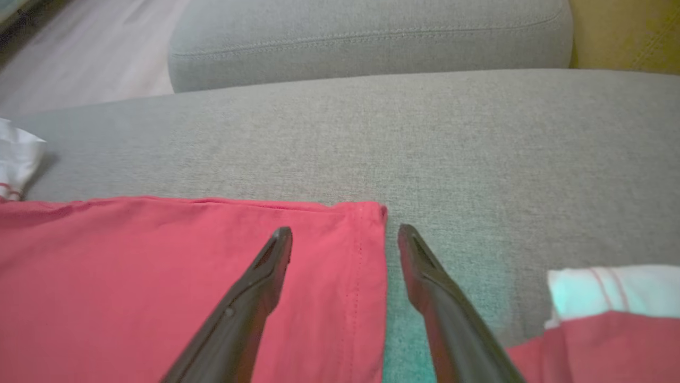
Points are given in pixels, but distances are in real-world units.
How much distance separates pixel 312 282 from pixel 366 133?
0.103 meters

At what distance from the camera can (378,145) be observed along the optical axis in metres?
0.164

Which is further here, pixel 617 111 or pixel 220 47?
pixel 220 47

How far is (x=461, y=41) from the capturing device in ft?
0.916

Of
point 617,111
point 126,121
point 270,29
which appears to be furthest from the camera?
point 270,29

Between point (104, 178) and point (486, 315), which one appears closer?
point (486, 315)

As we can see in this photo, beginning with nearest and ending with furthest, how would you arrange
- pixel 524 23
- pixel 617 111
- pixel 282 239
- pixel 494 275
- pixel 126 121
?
pixel 282 239, pixel 494 275, pixel 617 111, pixel 126 121, pixel 524 23

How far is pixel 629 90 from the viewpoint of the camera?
0.175 m

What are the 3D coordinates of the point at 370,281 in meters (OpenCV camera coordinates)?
(0.013, 0.030, 0.115)

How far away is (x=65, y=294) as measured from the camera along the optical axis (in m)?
0.138

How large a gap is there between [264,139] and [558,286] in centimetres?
17.4

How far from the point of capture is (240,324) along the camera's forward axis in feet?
0.215

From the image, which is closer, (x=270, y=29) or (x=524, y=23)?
(x=524, y=23)

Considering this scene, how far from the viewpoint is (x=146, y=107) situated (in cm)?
23.9

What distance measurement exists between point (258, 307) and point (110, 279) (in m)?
0.123

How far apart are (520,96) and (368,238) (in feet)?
0.514

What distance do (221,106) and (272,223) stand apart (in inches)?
5.33

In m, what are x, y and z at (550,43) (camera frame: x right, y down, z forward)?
(0.235, -0.189, 0.281)

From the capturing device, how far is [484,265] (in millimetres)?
119

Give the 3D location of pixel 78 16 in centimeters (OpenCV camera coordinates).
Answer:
(-153.5, -115.0, 142.1)

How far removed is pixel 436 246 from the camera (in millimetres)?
126

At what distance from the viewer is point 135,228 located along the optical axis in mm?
153

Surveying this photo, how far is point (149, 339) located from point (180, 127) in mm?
157
